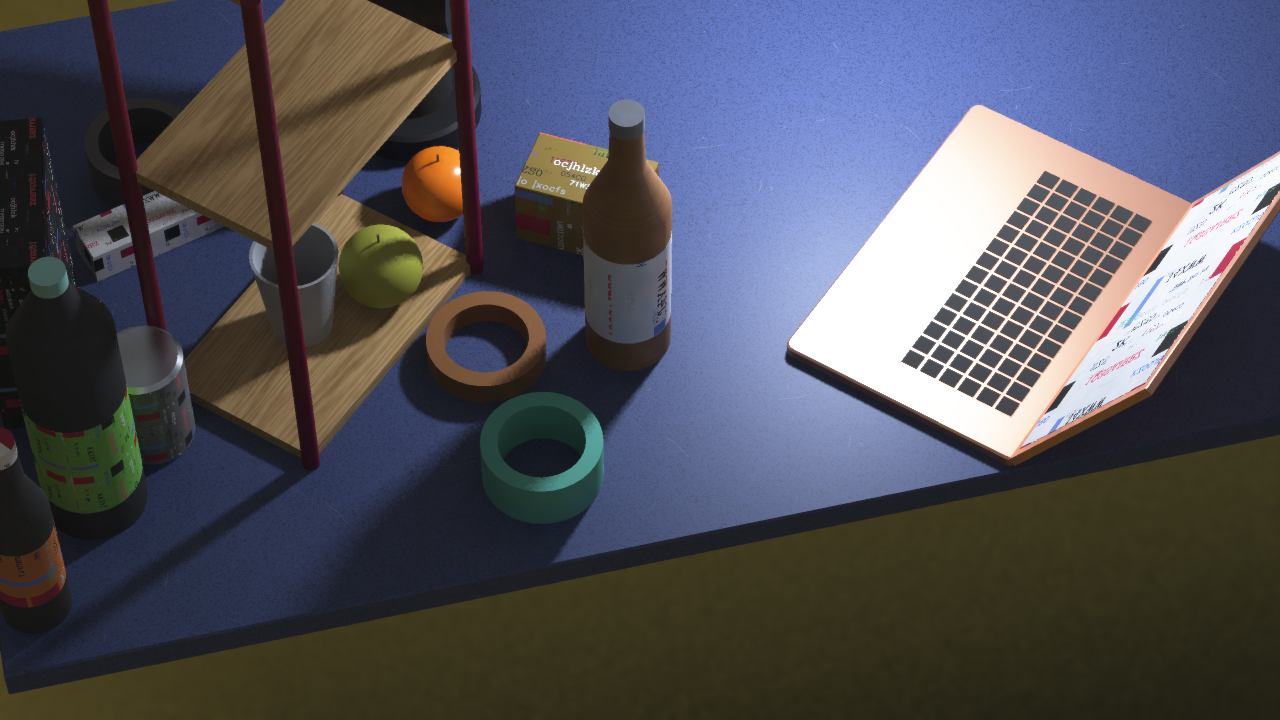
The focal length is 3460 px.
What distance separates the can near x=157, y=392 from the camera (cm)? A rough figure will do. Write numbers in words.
Two hundred ninety-two centimetres
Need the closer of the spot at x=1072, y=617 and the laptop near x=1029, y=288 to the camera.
The laptop near x=1029, y=288
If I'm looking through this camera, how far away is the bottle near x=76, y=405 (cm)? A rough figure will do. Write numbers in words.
Two hundred eighty centimetres
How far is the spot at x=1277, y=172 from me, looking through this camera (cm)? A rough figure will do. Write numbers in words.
Three hundred centimetres
